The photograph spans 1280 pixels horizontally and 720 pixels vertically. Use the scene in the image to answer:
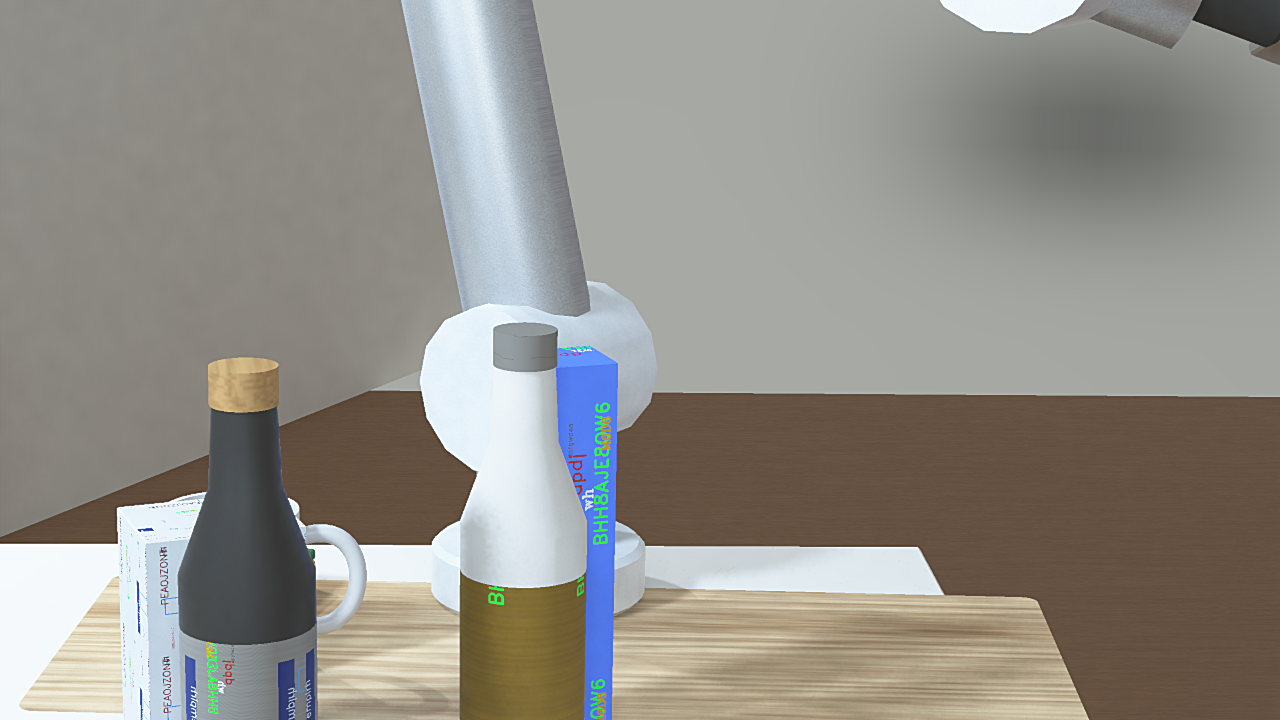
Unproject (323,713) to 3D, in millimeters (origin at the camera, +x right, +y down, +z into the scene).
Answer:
(-166, 185, 1258)

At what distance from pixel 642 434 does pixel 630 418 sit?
4079 millimetres

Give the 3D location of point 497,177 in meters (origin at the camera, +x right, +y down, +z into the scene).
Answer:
(-0.082, -0.105, 1.374)

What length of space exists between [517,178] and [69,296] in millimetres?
3565

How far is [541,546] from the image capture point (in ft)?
3.63

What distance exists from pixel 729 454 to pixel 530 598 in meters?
4.27

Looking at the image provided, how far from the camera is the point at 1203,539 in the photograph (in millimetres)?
4808

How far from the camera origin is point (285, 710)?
1.04m

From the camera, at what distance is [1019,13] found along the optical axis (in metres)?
1.06

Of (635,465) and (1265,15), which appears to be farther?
(635,465)

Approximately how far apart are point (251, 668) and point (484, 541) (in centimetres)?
13.3

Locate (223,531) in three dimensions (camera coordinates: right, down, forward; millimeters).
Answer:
(-178, 73, 1026)

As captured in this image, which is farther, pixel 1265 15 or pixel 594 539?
pixel 594 539

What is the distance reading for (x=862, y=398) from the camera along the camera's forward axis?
232.32 inches

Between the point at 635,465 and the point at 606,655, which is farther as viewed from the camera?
the point at 635,465

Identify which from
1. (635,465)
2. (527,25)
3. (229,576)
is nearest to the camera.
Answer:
(229,576)

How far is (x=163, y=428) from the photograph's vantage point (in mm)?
5118

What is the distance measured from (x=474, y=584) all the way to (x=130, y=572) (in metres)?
0.17

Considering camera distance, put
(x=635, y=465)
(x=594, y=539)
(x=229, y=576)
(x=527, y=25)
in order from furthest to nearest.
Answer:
1. (x=635, y=465)
2. (x=527, y=25)
3. (x=594, y=539)
4. (x=229, y=576)

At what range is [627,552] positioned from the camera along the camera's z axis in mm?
1424

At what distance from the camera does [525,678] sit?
1.12m

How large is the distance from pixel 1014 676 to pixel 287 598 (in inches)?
18.68

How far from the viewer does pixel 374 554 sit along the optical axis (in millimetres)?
1528
